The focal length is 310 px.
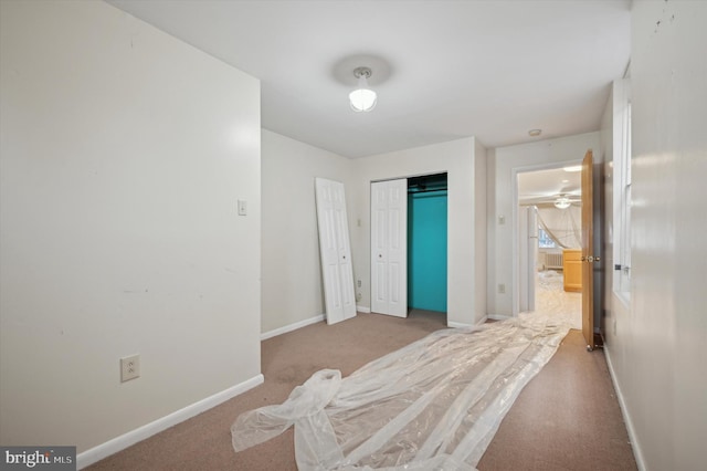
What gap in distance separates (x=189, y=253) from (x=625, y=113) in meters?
3.45

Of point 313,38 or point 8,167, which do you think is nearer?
point 8,167

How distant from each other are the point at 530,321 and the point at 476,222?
4.93 feet

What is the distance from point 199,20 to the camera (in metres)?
1.83

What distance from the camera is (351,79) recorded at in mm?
2479

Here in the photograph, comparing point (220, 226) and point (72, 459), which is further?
point (220, 226)

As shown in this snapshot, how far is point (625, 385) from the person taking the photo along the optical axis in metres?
1.98

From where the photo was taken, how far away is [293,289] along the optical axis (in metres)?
3.96

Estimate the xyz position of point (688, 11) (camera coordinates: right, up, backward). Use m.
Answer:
(1.02, 0.68, -0.95)

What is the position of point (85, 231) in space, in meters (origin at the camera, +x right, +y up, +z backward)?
(-1.37, 0.02, -1.60)

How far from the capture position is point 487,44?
6.74ft

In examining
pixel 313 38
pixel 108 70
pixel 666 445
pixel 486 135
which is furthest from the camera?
pixel 486 135

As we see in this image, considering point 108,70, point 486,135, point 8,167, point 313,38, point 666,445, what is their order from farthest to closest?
point 486,135 > point 313,38 > point 108,70 > point 8,167 > point 666,445

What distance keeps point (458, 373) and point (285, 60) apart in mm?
2735

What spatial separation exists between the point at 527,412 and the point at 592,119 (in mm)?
3067

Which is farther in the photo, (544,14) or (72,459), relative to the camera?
(544,14)

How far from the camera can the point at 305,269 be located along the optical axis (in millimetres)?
4141

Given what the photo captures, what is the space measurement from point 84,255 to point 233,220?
891 millimetres

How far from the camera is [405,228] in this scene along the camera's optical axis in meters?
4.52

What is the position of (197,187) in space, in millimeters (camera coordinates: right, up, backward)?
(-1047, 322, -2084)

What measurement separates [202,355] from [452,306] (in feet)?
9.83

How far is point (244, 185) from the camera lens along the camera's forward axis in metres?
2.38

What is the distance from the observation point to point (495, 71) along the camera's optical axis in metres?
2.38
